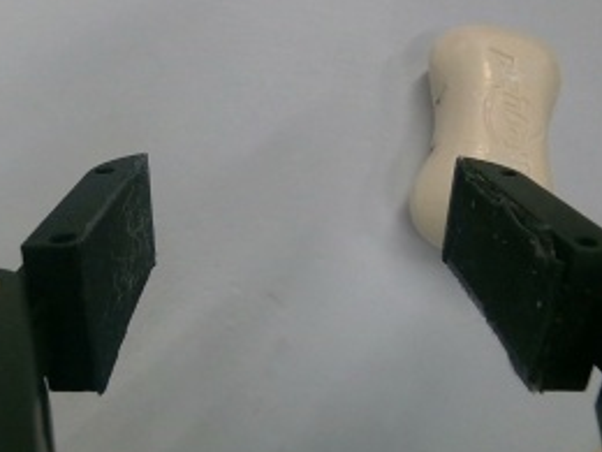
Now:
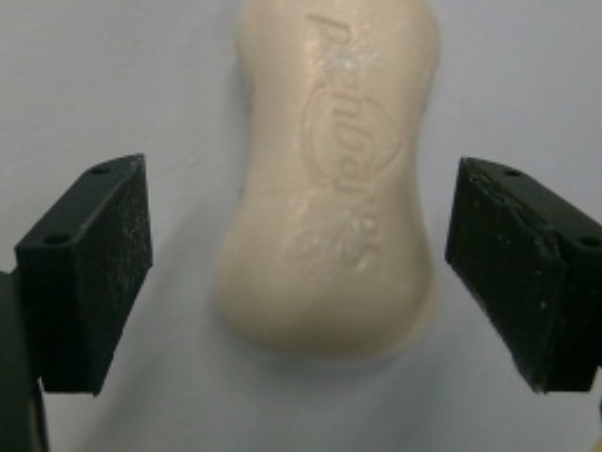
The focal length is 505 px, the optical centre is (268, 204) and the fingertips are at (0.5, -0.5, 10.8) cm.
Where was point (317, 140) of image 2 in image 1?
[493, 116]
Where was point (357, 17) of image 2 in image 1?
[518, 53]
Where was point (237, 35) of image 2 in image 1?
[431, 57]
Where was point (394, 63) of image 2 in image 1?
[539, 82]
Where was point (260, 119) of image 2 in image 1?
[452, 102]
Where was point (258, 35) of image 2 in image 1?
[452, 56]
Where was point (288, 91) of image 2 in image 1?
[474, 87]
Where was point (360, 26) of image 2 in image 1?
[519, 58]
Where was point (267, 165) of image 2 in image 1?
[458, 128]
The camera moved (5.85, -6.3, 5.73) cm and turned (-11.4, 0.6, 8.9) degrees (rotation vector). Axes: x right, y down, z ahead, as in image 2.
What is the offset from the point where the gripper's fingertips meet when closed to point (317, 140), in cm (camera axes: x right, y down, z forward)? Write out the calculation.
Match in image 1: (493, 116)
Lens distortion: small
With the camera's turn undone = (493, 116) rotated by (11.4, -0.6, -8.9) degrees = (476, -28)
Shift in y = -28 - 140 = -168 px
Pixels from centre = -28 - 204 = -232 px
Depth = (focal length * move down - pixels from centre * move ahead) / shift = (505 * (-6.3) - (-232) * 5.73) / (-168) = (-3181.5 - (-1329.36)) / (-168) = -1852.14 / (-168) = 11.0 cm
Right of the camera = (x - centre x) * depth / focal length = (317 - 268) * 11.0 / 505 = 1.1 cm
Down from the camera = (y - centre y) * depth / focal length = (140 - 204) * 11.0 / 505 = -1.4 cm
Offset = (right, down, depth) - fingertips = (1.1, -1.4, 11.0) - (0.5, -0.5, 10.8) = (0.6, -0.9, 0.2) cm
Between the fingers? maybe
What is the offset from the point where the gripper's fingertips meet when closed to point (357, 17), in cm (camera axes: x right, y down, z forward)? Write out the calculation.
Match in image 1: (518, 53)
Lens distortion: small
With the camera's turn undone = (518, 53) rotated by (11.4, -0.6, -8.9) degrees = (498, -105)
Shift in x = 498 - 357 = 141 px
Pixels from centre = 498 - 268 = 230 px
Depth = (focal length * move right - pixels from centre * move ahead) / shift = (505 * 5.85 - 230 * 5.73) / 141 = (2954.25 - 1317.9) / 141 = 1636.35 / 141 = 11.6 cm
Right of the camera = (x - centre x) * depth / focal length = (357 - 268) * 11.6 / 505 = 2.0 cm
Down from the camera = (y - centre y) * depth / focal length = (17 - 204) * 11.6 / 505 = -4.3 cm
Offset = (right, down, depth) - fingertips = (2.0, -4.3, 11.6) - (0.5, -0.5, 10.8) = (1.5, -3.8, 0.8) cm
Between the fingers? no
